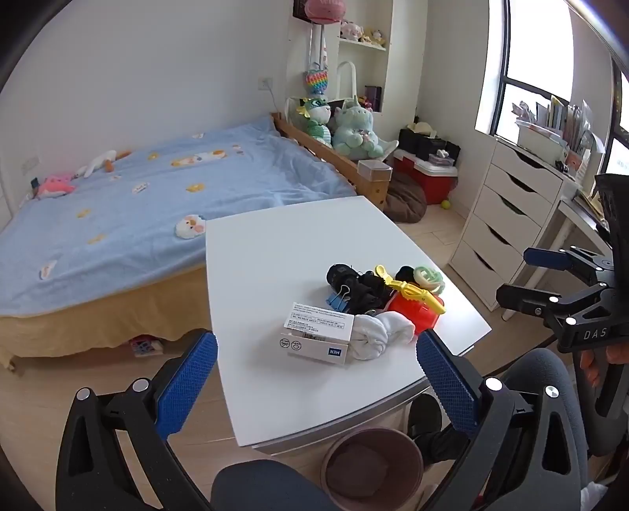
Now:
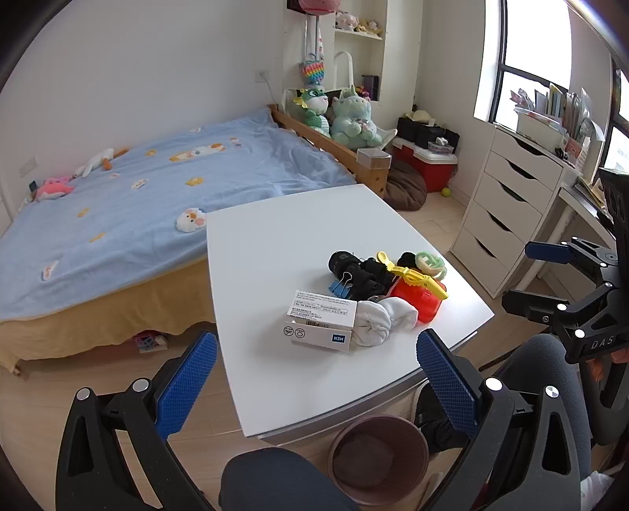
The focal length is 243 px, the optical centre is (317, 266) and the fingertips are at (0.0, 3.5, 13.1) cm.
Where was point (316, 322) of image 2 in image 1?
[312, 335]
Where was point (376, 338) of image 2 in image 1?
[372, 352]
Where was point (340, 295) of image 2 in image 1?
[337, 307]
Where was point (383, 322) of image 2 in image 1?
[380, 337]
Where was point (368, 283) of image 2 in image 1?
[366, 297]
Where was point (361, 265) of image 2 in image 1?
[359, 278]
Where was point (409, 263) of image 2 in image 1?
[407, 277]
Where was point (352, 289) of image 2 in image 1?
[349, 302]
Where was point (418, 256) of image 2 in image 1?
[416, 270]
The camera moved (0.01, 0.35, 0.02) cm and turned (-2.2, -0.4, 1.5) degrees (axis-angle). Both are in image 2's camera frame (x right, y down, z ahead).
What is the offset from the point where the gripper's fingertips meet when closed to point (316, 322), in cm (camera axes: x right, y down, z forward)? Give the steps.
In image 1: (312, 335)
Lens distortion: small
With the camera's turn undone = (312, 335) rotated by (2.2, 0.4, -1.5) degrees = (315, 325)
Disparity in y = 325 − 322 = 3 px, too small to triangulate
Depth ≈ 22.6 cm
Right of the camera ≈ -0.1 cm
Down from the camera ≈ 5.4 cm
Offset = (right, down, depth) − fingertips = (-0.1, 5.4, 22.6) − (0.0, 3.5, 13.1) = (-0.1, 1.9, 9.5) cm
If I closed now, would that point be between the fingertips? no
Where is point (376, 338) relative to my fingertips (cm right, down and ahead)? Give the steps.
In image 1: (372, 352)
Lens distortion: small
With the camera's turn undone = (372, 352) rotated by (2.2, 0.4, -1.5) degrees = (375, 340)
Disparity in y = 340 − 338 = 2 px, too small to triangulate
Depth ≈ 24.0 cm
Right of the camera ≈ 6.1 cm
Down from the camera ≈ 7.5 cm
Offset = (right, down, depth) − fingertips = (6.1, 7.5, 24.0) − (0.0, 3.5, 13.1) = (6.1, 4.0, 10.9) cm
If I closed now, would that point be between the fingertips? no
